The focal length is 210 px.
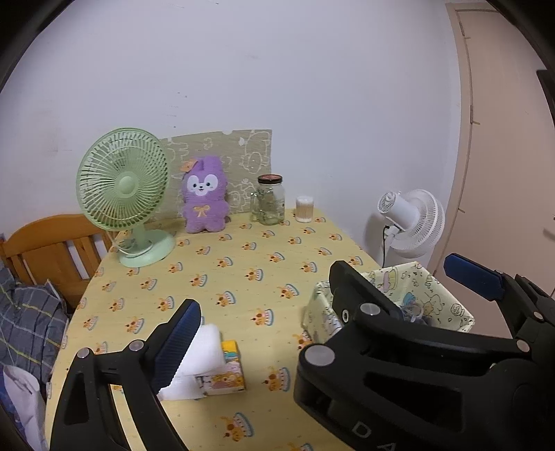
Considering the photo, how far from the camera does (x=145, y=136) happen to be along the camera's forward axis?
12.58 inches

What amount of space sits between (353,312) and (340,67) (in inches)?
31.65

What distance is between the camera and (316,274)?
436 millimetres

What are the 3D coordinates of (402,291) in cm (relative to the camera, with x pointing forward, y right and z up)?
(31.7, 21.0, -8.5)

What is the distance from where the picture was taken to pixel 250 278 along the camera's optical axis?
0.422 m

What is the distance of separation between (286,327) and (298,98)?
648 millimetres

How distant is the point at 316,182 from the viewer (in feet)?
2.401

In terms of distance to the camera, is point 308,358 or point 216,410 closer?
point 308,358

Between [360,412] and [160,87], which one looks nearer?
[360,412]

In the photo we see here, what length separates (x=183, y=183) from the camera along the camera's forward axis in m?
0.563

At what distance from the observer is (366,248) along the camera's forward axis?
962 millimetres

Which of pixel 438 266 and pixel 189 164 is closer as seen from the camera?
pixel 189 164

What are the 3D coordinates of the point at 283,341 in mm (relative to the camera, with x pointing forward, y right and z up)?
(296, 5, -148)

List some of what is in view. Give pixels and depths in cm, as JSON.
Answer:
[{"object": "white pack", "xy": [205, 350], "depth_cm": 22.4}, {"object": "cartoon-printed pack", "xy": [227, 376], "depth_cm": 21.8}]

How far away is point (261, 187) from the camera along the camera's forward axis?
0.588 meters

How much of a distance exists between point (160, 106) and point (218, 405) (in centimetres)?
71.6

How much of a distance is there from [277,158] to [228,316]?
1.690ft

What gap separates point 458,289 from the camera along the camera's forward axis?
3.005 feet
